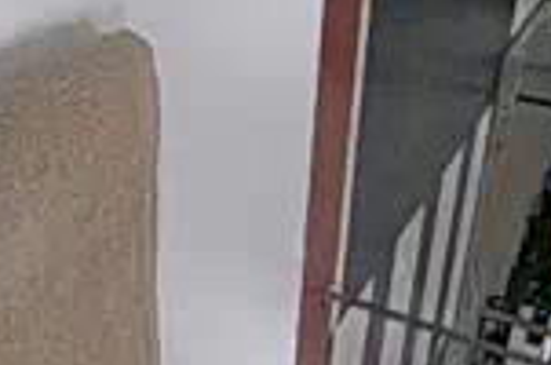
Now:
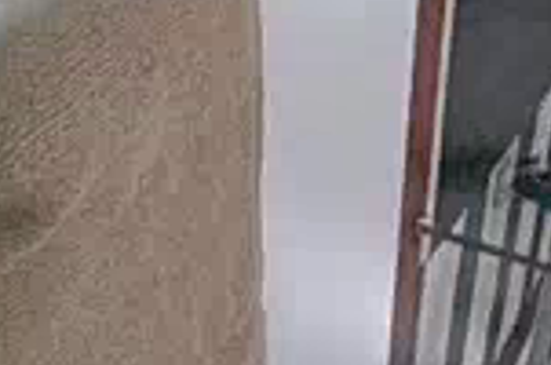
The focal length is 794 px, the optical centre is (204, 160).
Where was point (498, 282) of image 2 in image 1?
[404, 349]
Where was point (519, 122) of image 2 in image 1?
[425, 191]
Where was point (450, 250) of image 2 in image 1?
[358, 316]
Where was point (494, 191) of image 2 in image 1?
[400, 259]
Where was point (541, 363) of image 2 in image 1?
out of view
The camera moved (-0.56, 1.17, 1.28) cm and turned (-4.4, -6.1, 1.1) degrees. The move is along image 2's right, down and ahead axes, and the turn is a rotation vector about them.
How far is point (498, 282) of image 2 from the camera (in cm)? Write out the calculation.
Match in image 1: (404, 349)
Lens distortion: small
Without the rotation = (404, 349) rotated by (4.4, 6.1, -1.1) degrees = (496, 286)
Shift in y = 286 - 282 = 4 px, too small to triangulate
Depth ≈ 543.2 cm
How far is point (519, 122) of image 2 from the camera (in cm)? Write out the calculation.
Match in image 1: (425, 191)
Lens distortion: small
Without the rotation = (425, 191) rotated by (4.4, 6.1, -1.1) degrees = (519, 125)
Shift in y = 125 - 122 = 3 px, too small to triangulate
Depth ≈ 482.4 cm
